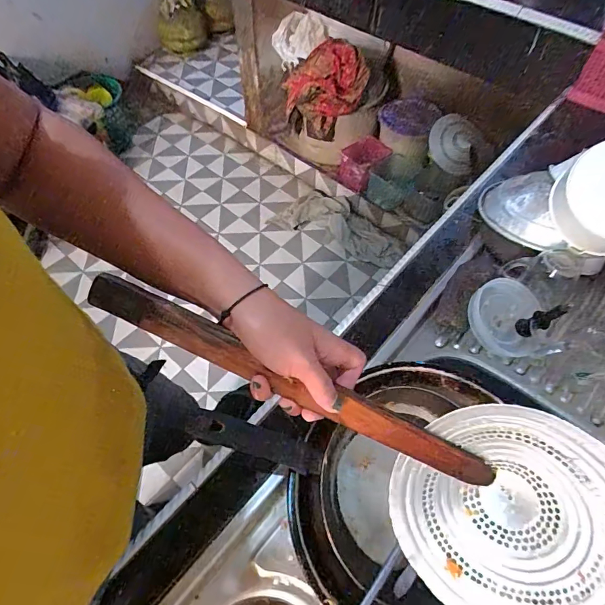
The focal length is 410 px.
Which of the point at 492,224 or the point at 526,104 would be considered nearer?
the point at 492,224

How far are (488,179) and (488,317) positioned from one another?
32.5cm

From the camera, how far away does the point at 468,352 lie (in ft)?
2.013

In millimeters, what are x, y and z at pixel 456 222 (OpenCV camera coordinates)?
(280, -144, 747)

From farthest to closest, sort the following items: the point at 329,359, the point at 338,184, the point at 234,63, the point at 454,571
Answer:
1. the point at 234,63
2. the point at 338,184
3. the point at 454,571
4. the point at 329,359

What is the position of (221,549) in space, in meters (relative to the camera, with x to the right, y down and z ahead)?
(-0.092, 0.283, 0.471)

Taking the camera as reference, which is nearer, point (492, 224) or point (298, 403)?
point (298, 403)

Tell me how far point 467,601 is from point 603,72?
1019mm

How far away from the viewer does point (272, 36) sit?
1.819m

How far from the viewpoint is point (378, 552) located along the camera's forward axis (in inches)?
18.74

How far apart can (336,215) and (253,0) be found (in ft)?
3.131

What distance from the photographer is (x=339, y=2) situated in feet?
4.784

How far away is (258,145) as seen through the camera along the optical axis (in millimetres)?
2203

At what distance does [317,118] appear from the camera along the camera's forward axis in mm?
1708

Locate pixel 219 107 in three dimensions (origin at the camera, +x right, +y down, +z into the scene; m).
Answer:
(-0.474, -1.107, 2.339)

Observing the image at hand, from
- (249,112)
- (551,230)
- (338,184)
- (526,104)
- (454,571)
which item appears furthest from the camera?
(249,112)

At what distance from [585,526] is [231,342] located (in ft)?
1.061

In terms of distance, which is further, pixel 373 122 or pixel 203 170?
pixel 203 170

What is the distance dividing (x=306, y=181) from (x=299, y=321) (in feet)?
6.027

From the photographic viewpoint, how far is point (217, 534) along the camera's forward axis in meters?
0.477

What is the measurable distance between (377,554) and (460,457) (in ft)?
0.618

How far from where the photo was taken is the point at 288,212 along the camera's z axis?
1.915 m

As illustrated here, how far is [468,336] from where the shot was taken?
2.037ft
